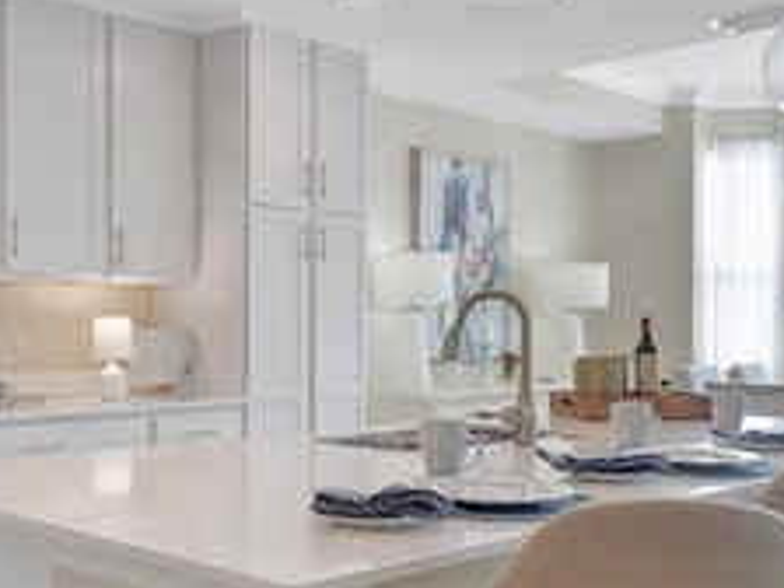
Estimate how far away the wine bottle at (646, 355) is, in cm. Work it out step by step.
Opposite edges: (646, 315), (646, 395)
Actual span ≈ 20.2 cm
Span in the image = 395 − 315 = 80 px
Focal length ≈ 1070 px
Depth = focal length × actual span / span in the image = 1070 × 20.2 / 80 = 270.2 cm
